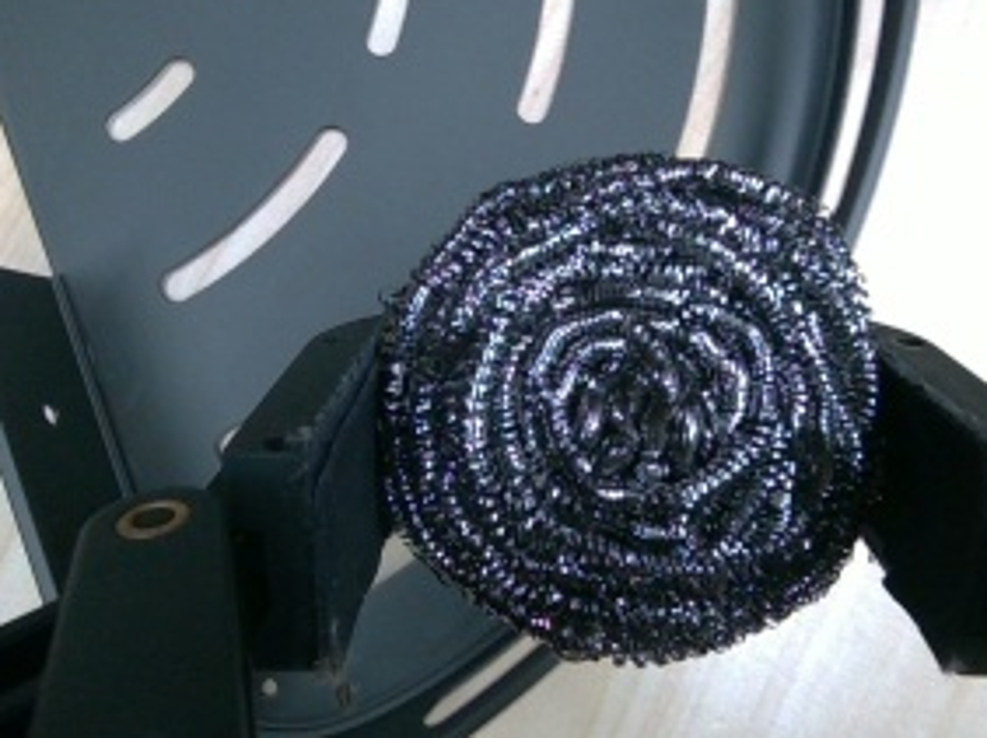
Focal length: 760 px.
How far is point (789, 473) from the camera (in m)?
0.078
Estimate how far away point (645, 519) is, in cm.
7.7
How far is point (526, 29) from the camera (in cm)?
18.7
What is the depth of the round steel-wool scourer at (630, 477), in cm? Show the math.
Actual size ≈ 5.2 cm
Endpoints: (630, 159), (630, 659)
Size in pixels = 659 - 159 = 500 px
Distance = focal length * actual size / size in pixels = 760 * 5.2 / 500 = 7.9 cm
